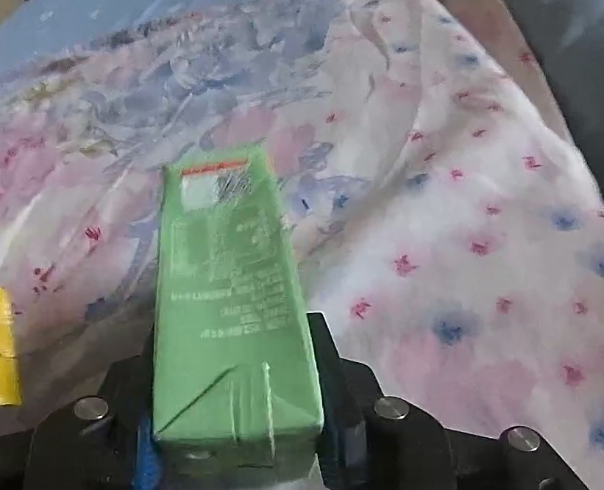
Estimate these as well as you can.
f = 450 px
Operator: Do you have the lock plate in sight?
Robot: no
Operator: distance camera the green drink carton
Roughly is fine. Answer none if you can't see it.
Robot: Maybe 10cm.
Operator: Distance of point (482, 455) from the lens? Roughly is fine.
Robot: The depth is 8cm.
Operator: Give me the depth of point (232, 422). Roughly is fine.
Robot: Looks like 8cm.
